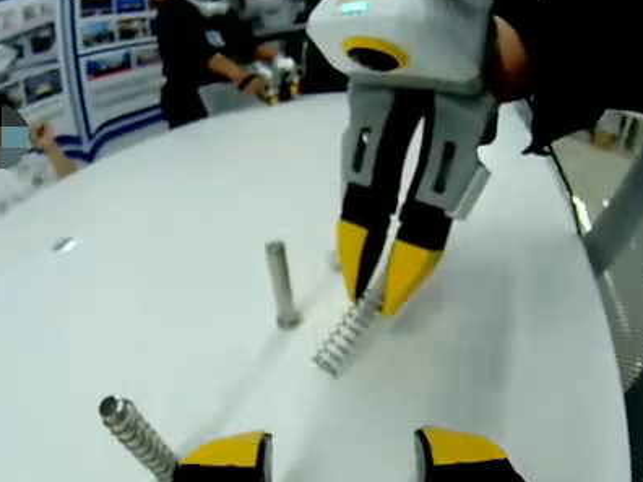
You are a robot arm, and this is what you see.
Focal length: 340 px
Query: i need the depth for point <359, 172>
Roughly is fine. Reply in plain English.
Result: Relative to the camera, point <359, 172> sits at a depth of 19 centimetres.
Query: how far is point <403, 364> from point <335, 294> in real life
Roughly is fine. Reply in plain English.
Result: distance from point <335, 294> to point <403, 364> is roughly 8 centimetres
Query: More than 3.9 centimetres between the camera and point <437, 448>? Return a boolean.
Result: true
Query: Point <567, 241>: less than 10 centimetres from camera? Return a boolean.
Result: false
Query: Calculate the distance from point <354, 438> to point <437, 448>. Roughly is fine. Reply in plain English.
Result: distance from point <354, 438> to point <437, 448> is roughly 7 centimetres
